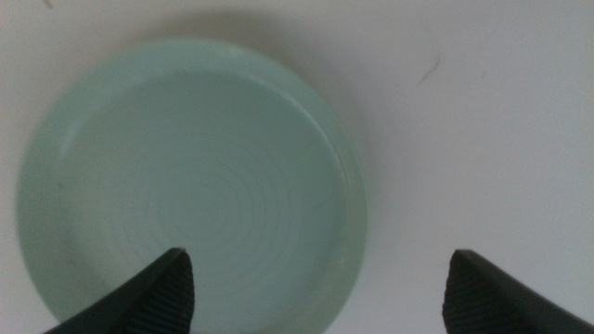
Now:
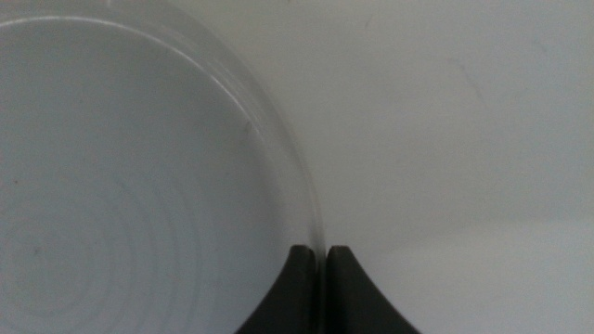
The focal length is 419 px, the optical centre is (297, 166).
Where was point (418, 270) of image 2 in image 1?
out of view
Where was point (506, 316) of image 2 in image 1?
out of view
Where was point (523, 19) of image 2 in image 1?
out of view
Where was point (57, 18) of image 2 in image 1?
out of view
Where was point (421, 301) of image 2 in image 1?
out of view
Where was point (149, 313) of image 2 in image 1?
out of view
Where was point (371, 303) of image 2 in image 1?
on the gripper
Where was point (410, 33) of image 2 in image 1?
out of view
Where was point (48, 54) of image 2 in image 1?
out of view
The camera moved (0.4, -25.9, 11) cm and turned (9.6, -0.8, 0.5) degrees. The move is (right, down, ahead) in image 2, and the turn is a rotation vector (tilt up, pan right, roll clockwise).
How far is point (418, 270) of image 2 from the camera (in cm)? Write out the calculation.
In image 1: out of view, so can't triangulate
Depth ≈ 14.1 cm
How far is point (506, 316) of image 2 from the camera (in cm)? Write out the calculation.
In image 1: out of view, so can't triangulate
Depth ≈ 13.8 cm
